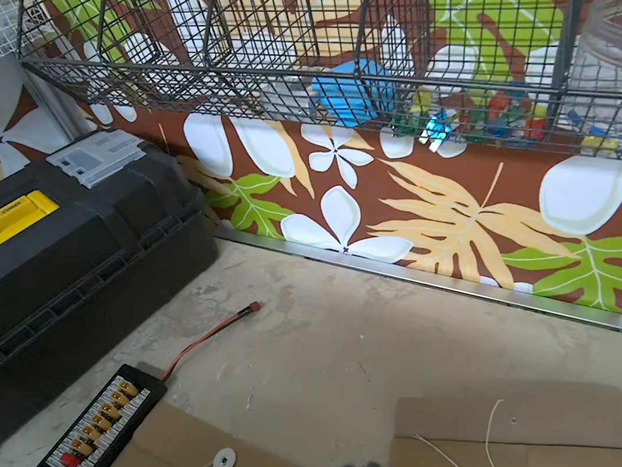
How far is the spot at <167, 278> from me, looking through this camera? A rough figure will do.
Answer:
59 cm
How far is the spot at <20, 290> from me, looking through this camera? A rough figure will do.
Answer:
46 cm
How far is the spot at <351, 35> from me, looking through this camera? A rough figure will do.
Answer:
41 cm
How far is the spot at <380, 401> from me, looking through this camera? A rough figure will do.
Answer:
43 cm
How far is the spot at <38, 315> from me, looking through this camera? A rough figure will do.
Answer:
47 cm
